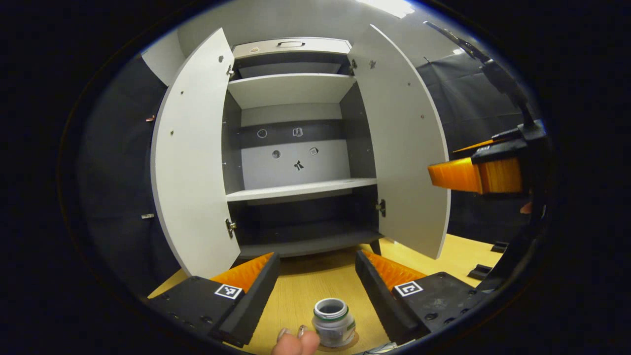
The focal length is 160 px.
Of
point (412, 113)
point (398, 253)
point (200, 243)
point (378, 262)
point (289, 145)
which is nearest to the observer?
point (378, 262)

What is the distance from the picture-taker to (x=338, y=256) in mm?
552

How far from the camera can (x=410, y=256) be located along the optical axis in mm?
453

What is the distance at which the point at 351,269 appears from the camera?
44.6cm

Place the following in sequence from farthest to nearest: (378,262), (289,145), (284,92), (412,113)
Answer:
(289,145), (284,92), (412,113), (378,262)

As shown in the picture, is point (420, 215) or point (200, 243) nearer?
point (200, 243)

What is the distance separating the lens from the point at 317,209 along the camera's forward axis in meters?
0.704

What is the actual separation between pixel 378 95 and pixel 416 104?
161 millimetres

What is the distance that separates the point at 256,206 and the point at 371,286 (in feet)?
2.101

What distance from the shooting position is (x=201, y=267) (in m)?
0.189

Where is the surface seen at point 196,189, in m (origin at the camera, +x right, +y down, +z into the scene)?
(-0.238, 0.021, 0.253)

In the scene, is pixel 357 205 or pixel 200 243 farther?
pixel 357 205

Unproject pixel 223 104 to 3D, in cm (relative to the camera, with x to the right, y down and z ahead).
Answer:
(-29.7, -27.8, 39.3)

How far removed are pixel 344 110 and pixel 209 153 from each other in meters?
0.620

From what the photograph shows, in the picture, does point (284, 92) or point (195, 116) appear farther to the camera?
point (284, 92)

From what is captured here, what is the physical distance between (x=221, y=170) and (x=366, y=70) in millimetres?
581

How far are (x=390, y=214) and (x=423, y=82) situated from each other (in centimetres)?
40.4

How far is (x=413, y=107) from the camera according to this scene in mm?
265

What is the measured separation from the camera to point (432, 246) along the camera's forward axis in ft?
0.825

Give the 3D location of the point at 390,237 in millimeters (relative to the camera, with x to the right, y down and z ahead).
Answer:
(228, 199, 408)

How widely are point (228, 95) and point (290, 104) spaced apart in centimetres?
31.8

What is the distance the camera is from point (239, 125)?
64.2 cm

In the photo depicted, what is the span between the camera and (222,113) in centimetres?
39.4
